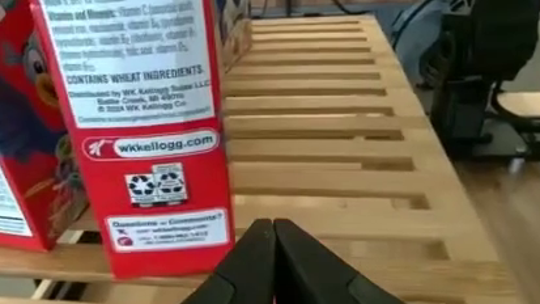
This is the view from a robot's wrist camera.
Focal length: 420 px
**Which of point [38, 167] and point [179, 235] is at the greater distance from the camera? Answer in a sentence.**
As for point [38, 167] and point [179, 235], the farther away is point [38, 167].

**Say the depth of point [484, 210]. Tell me briefly.**
Point [484, 210] has a depth from the camera of 426 millimetres.

**Between point [250, 169] and point [286, 252], what's closest to the camera? Answer in a sentence.**
Measured from the camera, the closer of point [250, 169] and point [286, 252] is point [286, 252].

**Depth-wise, point [523, 123] or point [166, 26]: which comes first? Answer in a sentence.**
When point [523, 123] and point [166, 26] are compared by distance to the camera, the closer is point [166, 26].

**Please estimate how far point [250, 169] lies from point [523, 123]. Tell me briefly.**
Going straight from point [250, 169] to point [523, 123] covers 433 millimetres.

